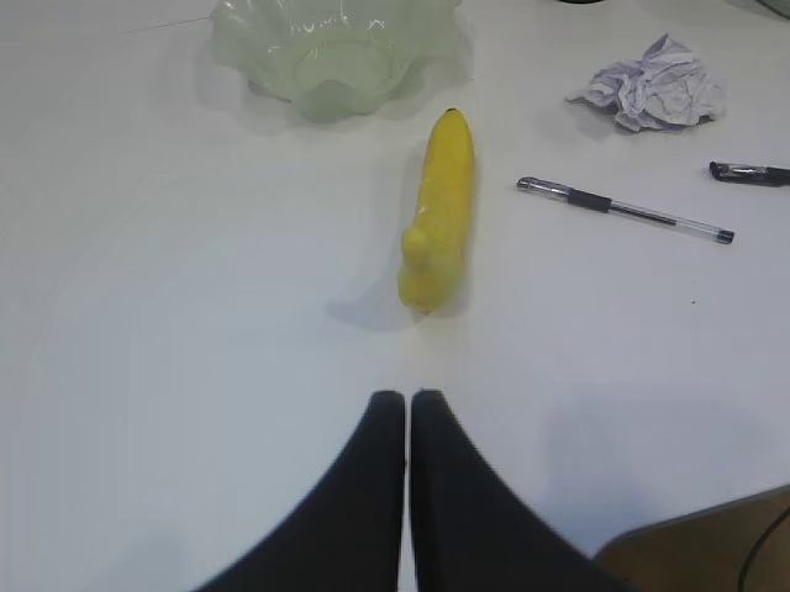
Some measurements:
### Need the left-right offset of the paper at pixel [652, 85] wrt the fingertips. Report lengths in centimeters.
18.9 centimeters to the right or so.

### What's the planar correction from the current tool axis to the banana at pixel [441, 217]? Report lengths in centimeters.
Move the gripper 2.6 centimeters to the right and 3.6 centimeters down.

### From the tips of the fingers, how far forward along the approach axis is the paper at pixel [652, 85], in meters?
I'd say 0.384 meters.

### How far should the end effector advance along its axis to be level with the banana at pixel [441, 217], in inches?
Still 11.4 inches.

